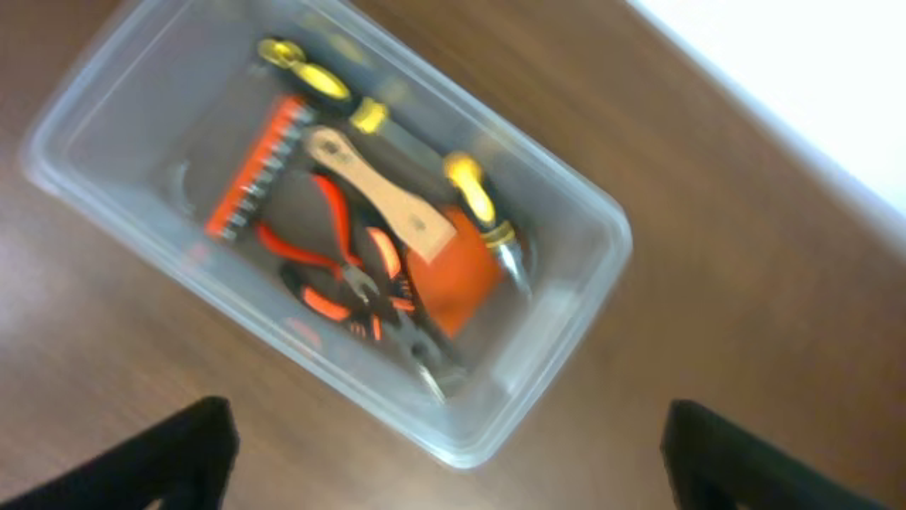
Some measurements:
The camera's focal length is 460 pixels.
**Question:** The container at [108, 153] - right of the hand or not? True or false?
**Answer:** false

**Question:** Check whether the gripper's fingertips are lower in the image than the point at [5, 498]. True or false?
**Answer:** false

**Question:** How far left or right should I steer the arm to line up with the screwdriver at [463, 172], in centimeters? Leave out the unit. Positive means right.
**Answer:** 0.9

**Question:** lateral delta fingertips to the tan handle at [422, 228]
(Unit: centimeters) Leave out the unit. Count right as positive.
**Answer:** -2.2

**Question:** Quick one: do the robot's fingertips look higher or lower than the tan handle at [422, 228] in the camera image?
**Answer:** lower

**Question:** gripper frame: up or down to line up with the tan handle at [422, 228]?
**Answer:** down

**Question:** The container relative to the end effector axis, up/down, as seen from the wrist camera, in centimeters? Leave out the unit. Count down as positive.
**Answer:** -0.4

